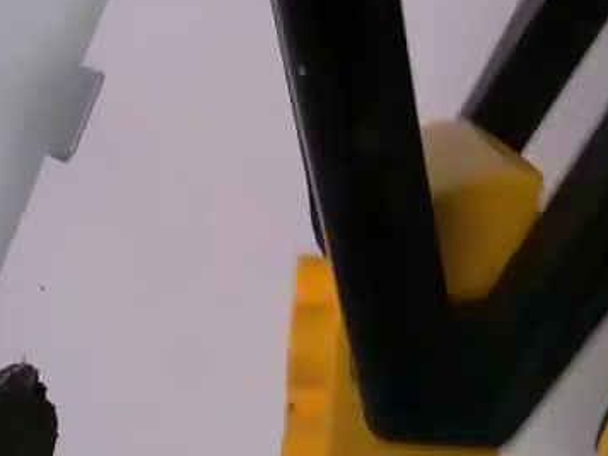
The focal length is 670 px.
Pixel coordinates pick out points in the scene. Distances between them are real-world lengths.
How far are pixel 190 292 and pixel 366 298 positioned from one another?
0.317 meters

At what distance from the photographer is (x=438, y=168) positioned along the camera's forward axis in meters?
0.068

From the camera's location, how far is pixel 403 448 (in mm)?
70

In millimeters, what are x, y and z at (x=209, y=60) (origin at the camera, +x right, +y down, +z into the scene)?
(-56, -99, 393)

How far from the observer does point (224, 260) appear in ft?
1.171

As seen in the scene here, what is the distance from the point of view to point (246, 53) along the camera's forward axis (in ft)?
1.233

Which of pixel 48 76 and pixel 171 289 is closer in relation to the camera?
pixel 171 289

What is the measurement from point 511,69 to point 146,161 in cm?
34.3

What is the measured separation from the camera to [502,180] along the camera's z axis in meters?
0.062

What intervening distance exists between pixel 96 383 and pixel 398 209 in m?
0.375

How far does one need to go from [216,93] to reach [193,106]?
1.8 centimetres

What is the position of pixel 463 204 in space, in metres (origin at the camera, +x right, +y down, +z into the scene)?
(0.015, -0.002, 0.062)

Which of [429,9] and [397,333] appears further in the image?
[429,9]

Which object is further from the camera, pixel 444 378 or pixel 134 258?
pixel 134 258

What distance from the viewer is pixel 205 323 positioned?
1.169 ft

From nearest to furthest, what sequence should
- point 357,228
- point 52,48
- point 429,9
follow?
point 357,228
point 429,9
point 52,48

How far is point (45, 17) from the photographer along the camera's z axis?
18.42 inches

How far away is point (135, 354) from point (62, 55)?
0.761ft

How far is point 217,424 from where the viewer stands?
339 mm

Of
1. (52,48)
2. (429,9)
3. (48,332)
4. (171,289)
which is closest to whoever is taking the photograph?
(429,9)

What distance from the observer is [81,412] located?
401mm

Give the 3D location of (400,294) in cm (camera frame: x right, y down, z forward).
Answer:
(0.8, 0.6, 5.8)
